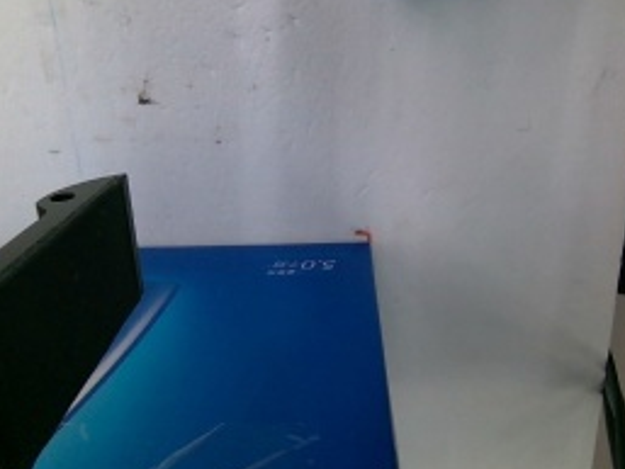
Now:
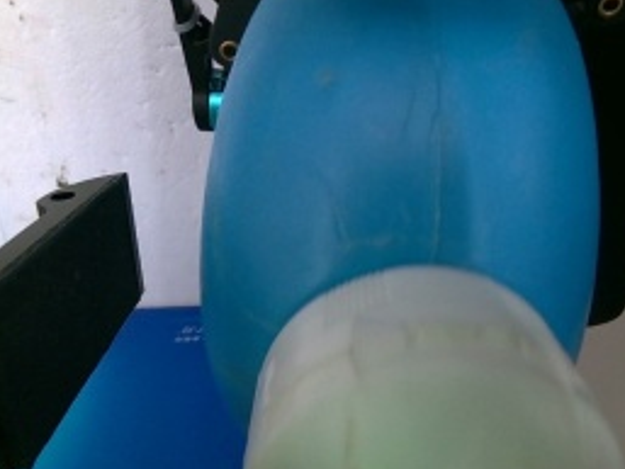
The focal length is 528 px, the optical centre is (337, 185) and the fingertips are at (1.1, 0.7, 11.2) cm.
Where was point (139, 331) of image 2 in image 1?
[224, 266]
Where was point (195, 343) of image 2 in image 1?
[290, 277]
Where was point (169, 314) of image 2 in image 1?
[255, 250]
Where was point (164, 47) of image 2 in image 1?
out of view
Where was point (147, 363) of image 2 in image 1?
[233, 294]
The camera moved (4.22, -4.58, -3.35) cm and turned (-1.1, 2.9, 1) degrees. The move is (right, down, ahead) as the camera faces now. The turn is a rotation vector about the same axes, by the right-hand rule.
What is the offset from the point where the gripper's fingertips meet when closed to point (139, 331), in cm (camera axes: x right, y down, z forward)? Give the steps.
In image 1: (224, 266)
Lens distortion: small
Corrected for the turn = (224, 266) rotated by (1.1, -2.9, -1) degrees = (197, 259)
Shift in y = 259 − 331 = -72 px
Pixels from centre = 259 − 185 = 74 px
Depth = (focal length × move down − pixels from centre × move ahead) / shift = (528 × (-4.58) − 74 × (-3.35)) / (-72) = (-2418.24 − (-247.9)) / (-72) = -2170.34 / (-72) = 30.1 cm
Right of the camera = (x − centre x) × depth / focal length = (139 − 337) × 30.1 / 528 = -11.3 cm
Down from the camera = (y − centre y) × depth / focal length = (331 − 185) × 30.1 / 528 = 8.3 cm
From the fingertips = (right, down, depth) − fingertips = (-11.3, 8.3, 30.1) − (1.1, 0.7, 11.2) = (-12.4, 7.6, 18.9) cm
Would closing now pinch that exact spot? no
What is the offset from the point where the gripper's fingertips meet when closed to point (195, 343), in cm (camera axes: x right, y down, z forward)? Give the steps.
In image 1: (290, 277)
Lens distortion: small
Corrected for the turn = (290, 277) rotated by (1.1, -2.9, -1) degrees = (265, 268)
Shift in y = 268 − 343 = -75 px
Pixels from centre = 268 − 185 = 83 px
Depth = (focal length × move down − pixels from centre × move ahead) / shift = (528 × (-4.58) − 83 × (-3.35)) / (-75) = (-2418.24 − (-278.05)) / (-75) = -2140.19 / (-75) = 28.5 cm
Right of the camera = (x − centre x) × depth / focal length = (195 − 337) × 28.5 / 528 = -7.7 cm
Down from the camera = (y − centre y) × depth / focal length = (343 − 185) × 28.5 / 528 = 8.5 cm
From the fingertips = (right, down, depth) − fingertips = (-7.7, 8.5, 28.5) − (1.1, 0.7, 11.2) = (-8.8, 7.8, 17.3) cm
Would closing now pinch that exact spot? no
